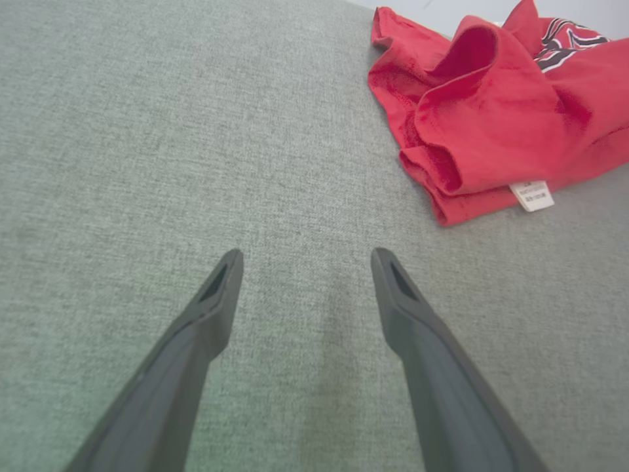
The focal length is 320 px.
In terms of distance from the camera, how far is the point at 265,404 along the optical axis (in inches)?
4.05

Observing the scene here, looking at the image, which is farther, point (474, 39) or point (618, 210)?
point (618, 210)

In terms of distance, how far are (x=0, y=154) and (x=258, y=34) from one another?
0.534 feet

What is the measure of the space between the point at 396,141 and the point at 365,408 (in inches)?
5.47

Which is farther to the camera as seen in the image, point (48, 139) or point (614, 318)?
point (614, 318)

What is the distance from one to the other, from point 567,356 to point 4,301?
0.744 ft

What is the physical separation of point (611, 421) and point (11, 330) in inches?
9.47

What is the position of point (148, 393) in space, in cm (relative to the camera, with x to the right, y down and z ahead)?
(-3.3, 3.1, 5.9)

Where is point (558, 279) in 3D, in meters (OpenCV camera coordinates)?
(0.128, 0.023, 0.165)

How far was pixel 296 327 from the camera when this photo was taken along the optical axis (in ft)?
0.381

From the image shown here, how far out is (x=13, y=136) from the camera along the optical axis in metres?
0.119

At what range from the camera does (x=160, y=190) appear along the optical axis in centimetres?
12.6

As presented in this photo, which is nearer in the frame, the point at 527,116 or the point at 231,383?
the point at 231,383

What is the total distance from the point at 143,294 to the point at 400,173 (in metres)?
0.133

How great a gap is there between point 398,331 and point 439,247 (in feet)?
0.267

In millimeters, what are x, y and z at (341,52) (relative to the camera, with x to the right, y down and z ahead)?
(19, -129, 227)

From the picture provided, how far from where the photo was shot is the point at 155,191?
0.411 feet

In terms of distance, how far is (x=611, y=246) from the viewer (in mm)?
193

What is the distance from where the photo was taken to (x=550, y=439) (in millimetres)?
124

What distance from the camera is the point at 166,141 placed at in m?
0.138

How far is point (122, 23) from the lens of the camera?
0.177m

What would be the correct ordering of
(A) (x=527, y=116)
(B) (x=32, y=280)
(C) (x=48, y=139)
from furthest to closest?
1. (A) (x=527, y=116)
2. (C) (x=48, y=139)
3. (B) (x=32, y=280)

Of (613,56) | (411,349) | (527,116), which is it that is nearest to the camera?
(411,349)
